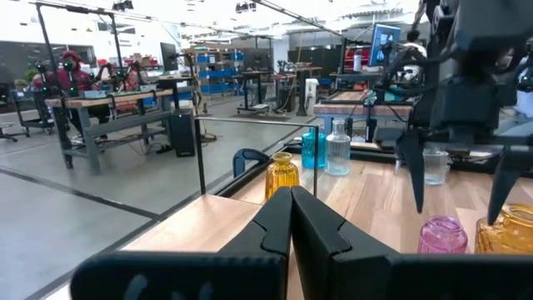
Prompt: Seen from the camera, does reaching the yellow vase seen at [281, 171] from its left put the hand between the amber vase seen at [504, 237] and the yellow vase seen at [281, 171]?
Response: no

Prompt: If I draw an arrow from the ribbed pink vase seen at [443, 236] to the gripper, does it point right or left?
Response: left

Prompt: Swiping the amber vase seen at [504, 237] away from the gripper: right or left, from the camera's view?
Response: right

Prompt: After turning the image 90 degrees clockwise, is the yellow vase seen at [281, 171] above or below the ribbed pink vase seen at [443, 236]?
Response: above

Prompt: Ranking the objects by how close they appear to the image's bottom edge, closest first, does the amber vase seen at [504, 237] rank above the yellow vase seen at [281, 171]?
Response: yes

